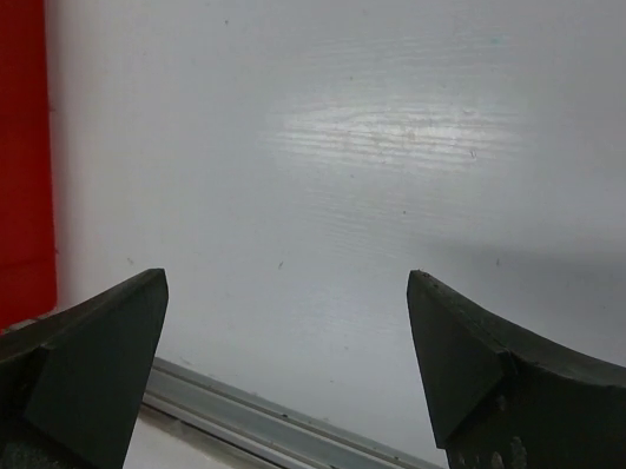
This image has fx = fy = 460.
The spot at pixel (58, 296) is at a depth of 477 mm.
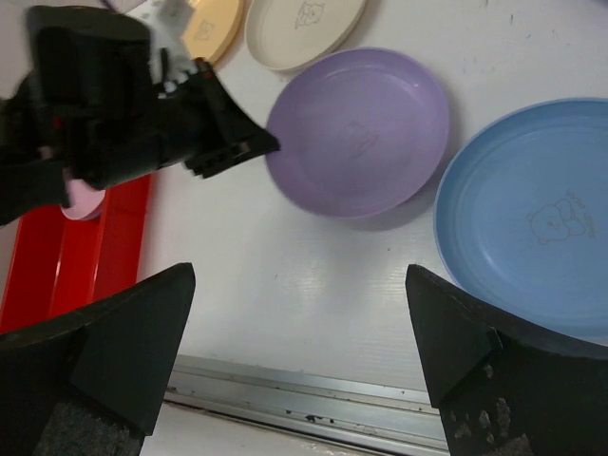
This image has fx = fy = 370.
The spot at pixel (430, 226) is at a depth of 374 mm.
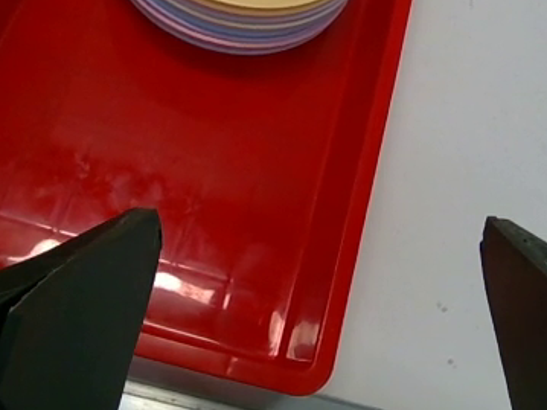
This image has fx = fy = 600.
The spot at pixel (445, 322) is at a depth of 454 mm.
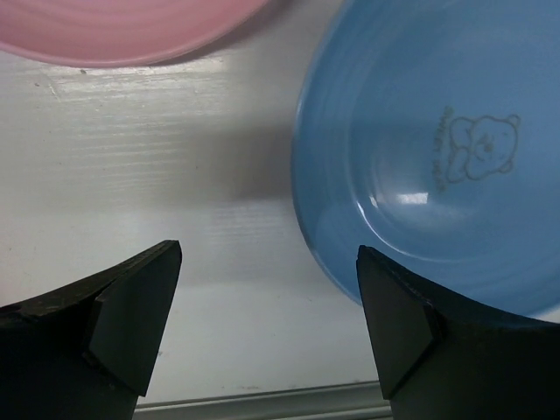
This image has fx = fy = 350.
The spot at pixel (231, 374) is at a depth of 230 mm.
